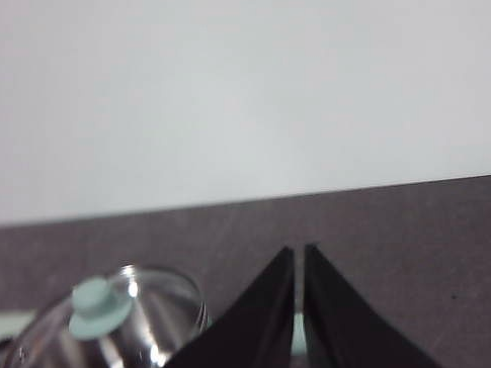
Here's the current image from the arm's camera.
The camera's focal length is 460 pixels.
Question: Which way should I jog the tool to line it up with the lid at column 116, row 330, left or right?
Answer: From what I can see, left.

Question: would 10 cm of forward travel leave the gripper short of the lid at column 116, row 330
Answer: Yep.

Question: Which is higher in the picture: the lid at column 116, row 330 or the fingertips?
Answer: In the picture, the fingertips appear higher than the lid at column 116, row 330.

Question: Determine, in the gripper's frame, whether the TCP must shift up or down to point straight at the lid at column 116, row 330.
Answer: You'd move down.

